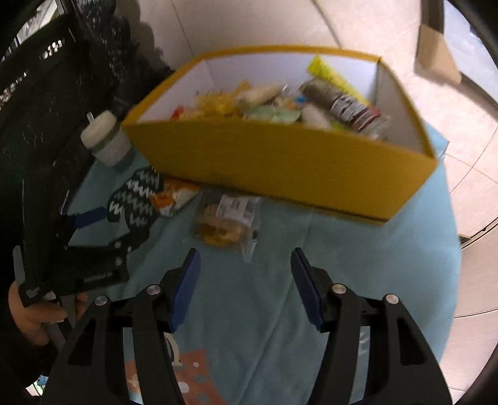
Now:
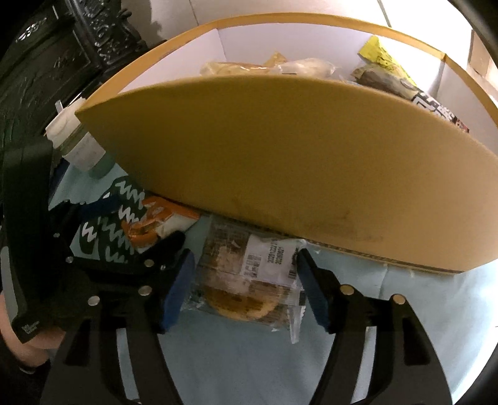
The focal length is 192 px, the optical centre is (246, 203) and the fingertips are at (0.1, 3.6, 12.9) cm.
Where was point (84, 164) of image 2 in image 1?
[111, 160]
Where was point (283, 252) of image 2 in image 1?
[240, 203]
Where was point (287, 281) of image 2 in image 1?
[243, 220]
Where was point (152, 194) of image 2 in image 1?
[168, 177]
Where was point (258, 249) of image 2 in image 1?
[226, 201]
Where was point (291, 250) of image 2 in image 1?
[245, 201]
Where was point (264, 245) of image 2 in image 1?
[230, 199]
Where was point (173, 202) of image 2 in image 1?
[183, 181]
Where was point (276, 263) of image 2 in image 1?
[236, 209]
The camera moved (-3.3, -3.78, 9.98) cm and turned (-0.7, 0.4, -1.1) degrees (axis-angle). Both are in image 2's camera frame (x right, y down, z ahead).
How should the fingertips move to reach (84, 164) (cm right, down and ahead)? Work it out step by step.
Same point in image 1: (111, 160)
Lens distortion: too large to triangulate
Estimated depth ≈ 19.6 cm
Right of the camera ≈ -23.2 cm
Down from the camera ≈ -5.6 cm
Offset = (right, down, depth) − fingertips = (-23.2, -5.6, 19.6) − (0.1, 3.6, 12.9) = (-23.3, -9.2, 6.7) cm
Would the fingertips close on that exact spot? no
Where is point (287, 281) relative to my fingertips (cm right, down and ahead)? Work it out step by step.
Same point in image 1: (243, 220)
Lens distortion: too large to triangulate
Estimated depth ≈ 11.9 cm
Right of the camera ≈ 2.7 cm
Down from the camera ≈ 5.3 cm
Offset = (right, down, depth) − fingertips = (2.7, 5.3, 11.9) − (0.1, 3.6, 12.9) = (2.6, 1.7, -1.0) cm
Would the fingertips close on that exact spot? maybe
